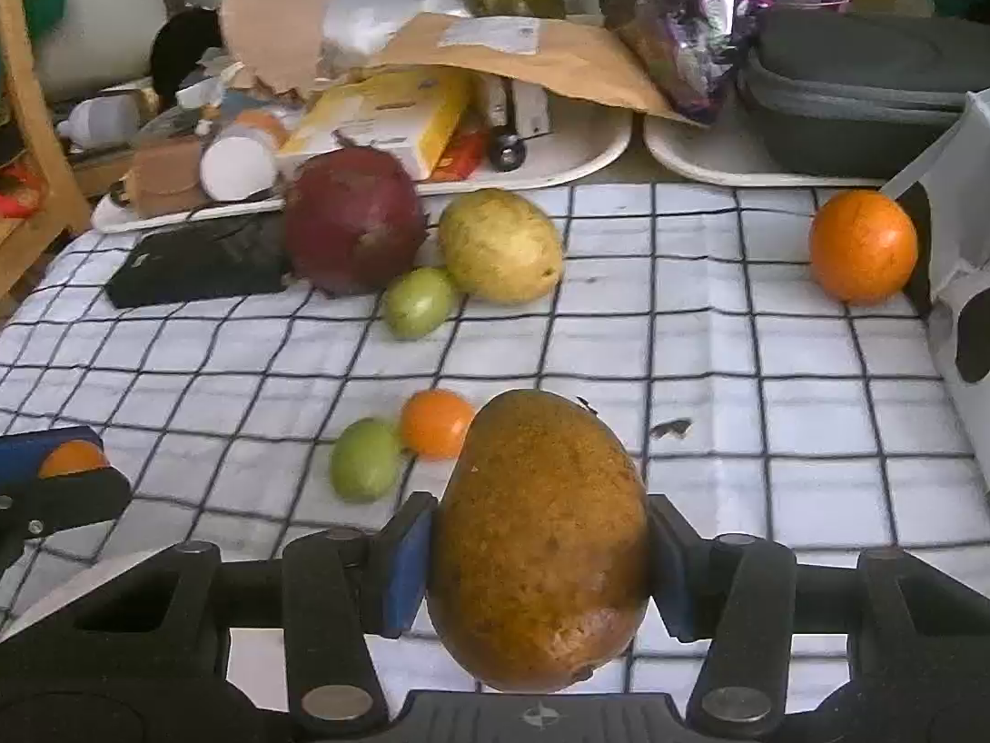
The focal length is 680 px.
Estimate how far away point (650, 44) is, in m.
0.39
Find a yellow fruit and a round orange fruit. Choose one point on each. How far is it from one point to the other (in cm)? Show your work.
Yellow fruit: at (499, 242), depth ≈ 29.7 cm
Round orange fruit: at (75, 456), depth ≈ 18.9 cm
Gap across the image ≈ 16.2 cm
Depth gap = 29.7 - 18.9 = 10.8 cm
Straight-line distance = √(gap across the image² + depth gap²) = √(16.2² + 10.8²) = 19.5 cm
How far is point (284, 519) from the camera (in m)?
0.26
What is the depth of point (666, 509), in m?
0.12
